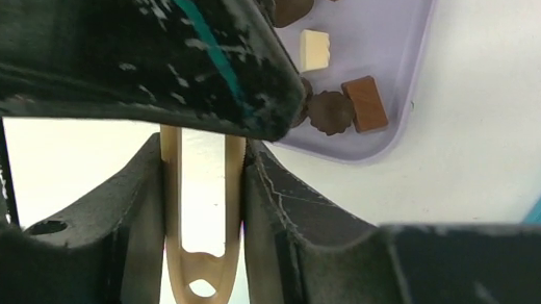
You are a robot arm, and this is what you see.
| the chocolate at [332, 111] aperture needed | 3.0 centimeters. |
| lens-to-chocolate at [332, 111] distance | 29.3 centimeters. |
